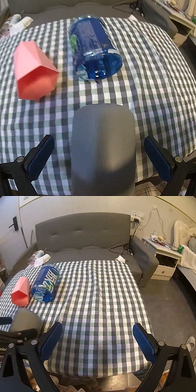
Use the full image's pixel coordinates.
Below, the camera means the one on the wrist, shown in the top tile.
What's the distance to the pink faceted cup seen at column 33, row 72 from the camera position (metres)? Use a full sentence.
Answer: From the viewpoint of this photo, the pink faceted cup seen at column 33, row 72 is 0.114 m away.
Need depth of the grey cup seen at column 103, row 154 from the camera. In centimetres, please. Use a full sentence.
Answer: The distance from the camera to the grey cup seen at column 103, row 154 is 7.8 cm.
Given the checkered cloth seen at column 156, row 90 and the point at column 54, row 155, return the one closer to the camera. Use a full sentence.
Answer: Weighing the checkered cloth seen at column 156, row 90 against the point at column 54, row 155 for camera distance, the nearer is the point at column 54, row 155.
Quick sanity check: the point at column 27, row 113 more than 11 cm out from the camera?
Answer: Yes
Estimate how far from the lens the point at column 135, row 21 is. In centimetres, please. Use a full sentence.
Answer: In this image, the depth of the point at column 135, row 21 is roughly 26.6 cm.
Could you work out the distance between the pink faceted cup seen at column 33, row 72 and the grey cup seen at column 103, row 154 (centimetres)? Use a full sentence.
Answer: The segment joining the pink faceted cup seen at column 33, row 72 and the grey cup seen at column 103, row 154 has a length of 11.7 cm.
